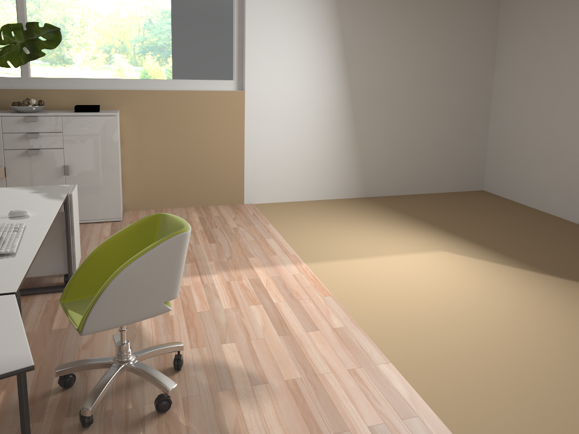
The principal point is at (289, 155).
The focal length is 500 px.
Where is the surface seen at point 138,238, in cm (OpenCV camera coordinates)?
(-76, 42, 252)

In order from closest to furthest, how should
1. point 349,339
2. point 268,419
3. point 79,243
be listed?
point 268,419
point 349,339
point 79,243

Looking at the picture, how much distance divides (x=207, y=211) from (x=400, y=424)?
3.57 meters

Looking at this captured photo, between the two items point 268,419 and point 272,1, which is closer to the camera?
point 268,419

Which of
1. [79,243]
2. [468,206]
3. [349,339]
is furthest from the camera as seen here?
[468,206]

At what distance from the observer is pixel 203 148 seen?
552 cm

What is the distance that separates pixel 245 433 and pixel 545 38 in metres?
5.31

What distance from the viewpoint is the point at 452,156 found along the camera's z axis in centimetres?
650

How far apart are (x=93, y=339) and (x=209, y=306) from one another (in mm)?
737

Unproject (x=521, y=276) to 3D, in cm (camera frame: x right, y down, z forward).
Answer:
(181, 94, 389)

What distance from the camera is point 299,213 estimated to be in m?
5.45

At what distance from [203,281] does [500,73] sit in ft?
15.5

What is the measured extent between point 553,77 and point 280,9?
314cm

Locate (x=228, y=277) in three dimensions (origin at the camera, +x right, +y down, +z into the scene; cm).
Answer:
(-46, 92, 373)

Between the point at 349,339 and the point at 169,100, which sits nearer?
the point at 349,339

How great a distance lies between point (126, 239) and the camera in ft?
8.14

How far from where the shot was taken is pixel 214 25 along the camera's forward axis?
5.43 metres

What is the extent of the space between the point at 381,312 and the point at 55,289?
2222 millimetres

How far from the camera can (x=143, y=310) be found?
7.34 feet

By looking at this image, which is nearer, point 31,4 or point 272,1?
point 31,4

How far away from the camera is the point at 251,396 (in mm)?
2390

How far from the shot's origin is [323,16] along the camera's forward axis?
5.66 meters

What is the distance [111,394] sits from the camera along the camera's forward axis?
7.81 ft
